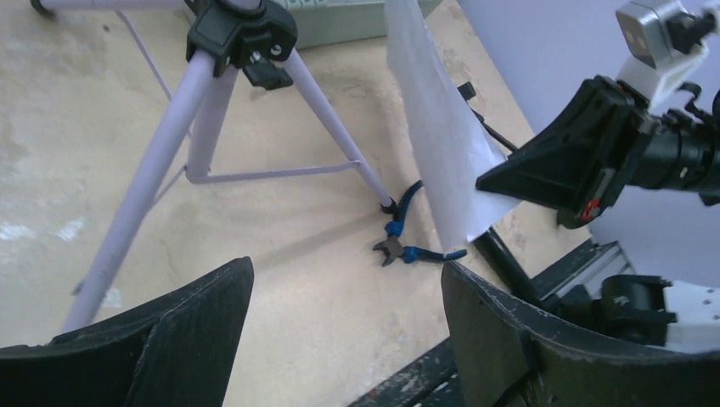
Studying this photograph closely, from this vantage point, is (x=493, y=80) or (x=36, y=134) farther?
(x=493, y=80)

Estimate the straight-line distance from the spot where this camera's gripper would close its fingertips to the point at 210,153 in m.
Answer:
0.205

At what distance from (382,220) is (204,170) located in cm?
23.3

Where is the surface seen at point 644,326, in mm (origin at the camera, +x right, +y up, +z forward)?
(337, -146, 437)

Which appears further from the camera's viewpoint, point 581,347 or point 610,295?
point 610,295

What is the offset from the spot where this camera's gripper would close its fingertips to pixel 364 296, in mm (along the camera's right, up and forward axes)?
(7, -81, 275)

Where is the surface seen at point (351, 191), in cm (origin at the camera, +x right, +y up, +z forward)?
(-1.8, 1.8, 47.2)

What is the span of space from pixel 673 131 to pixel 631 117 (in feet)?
0.159

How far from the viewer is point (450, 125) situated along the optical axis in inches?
13.61

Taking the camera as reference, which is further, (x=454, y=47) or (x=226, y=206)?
(x=454, y=47)

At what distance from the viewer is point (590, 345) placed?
6.5 cm

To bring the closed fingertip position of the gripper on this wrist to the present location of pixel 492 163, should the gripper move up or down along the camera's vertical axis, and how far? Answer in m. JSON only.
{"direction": "up", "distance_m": 0.062}

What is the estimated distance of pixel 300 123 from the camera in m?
0.474

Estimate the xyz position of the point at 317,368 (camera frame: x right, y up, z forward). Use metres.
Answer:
(-0.047, -0.165, 0.367)

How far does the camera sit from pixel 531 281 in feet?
1.745

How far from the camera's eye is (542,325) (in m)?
0.081

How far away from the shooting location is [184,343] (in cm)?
9.0

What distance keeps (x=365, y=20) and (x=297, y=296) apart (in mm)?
396

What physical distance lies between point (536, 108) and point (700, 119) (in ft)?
1.807

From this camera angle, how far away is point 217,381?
11.2 centimetres

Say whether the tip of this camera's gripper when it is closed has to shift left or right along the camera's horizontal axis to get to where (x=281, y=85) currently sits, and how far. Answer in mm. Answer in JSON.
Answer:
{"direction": "left", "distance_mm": 39}

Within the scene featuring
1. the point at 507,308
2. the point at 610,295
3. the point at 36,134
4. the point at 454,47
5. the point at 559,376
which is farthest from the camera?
the point at 454,47

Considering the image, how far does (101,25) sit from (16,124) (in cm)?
14.4

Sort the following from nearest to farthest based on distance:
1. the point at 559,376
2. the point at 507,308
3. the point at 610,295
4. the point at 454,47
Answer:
the point at 559,376 → the point at 507,308 → the point at 610,295 → the point at 454,47

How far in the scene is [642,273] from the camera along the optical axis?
72.3cm

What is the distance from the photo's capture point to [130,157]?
355mm

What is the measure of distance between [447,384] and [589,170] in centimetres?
29.1
